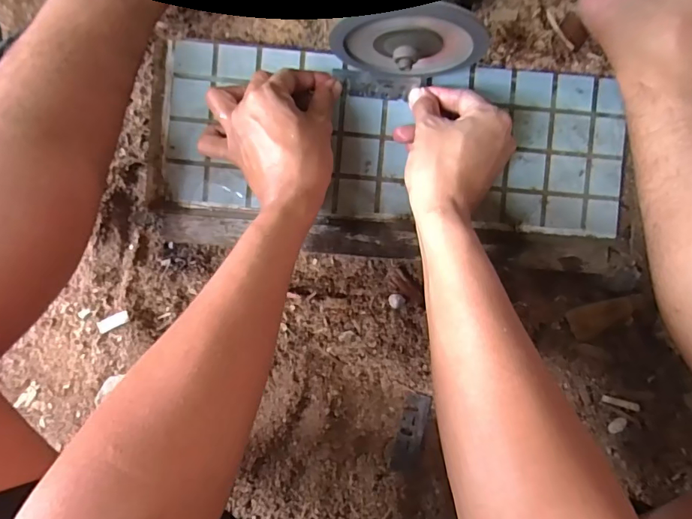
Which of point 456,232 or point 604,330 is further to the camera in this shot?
point 604,330

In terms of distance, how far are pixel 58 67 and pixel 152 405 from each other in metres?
0.273

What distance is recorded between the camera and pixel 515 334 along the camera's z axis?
0.301 meters

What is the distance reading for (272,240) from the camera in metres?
0.323

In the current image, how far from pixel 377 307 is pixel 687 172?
0.962ft

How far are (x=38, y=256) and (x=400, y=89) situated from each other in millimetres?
332

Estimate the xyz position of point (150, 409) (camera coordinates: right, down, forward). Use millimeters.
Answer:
(-102, 78, 242)

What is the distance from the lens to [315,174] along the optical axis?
1.193ft

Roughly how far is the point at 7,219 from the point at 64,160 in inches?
2.33

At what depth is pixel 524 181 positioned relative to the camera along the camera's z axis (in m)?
0.450

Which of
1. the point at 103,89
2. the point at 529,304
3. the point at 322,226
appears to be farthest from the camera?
the point at 529,304

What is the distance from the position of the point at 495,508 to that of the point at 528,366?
3.31 inches

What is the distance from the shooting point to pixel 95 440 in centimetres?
22.9

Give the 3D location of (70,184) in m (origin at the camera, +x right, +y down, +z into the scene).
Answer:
(-0.208, -0.057, 0.350)

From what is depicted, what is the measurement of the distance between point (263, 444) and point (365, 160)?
0.310 metres

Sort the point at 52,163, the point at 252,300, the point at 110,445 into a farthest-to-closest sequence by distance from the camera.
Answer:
1. the point at 52,163
2. the point at 252,300
3. the point at 110,445

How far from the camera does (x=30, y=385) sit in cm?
47.0

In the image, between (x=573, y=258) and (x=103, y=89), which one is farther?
(x=573, y=258)

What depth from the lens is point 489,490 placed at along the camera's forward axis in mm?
262

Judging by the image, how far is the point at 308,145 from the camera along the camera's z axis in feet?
1.200

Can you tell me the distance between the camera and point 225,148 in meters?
0.410

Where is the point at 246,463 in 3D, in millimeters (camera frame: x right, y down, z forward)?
(-103, 212, 480)

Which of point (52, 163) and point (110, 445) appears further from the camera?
point (52, 163)
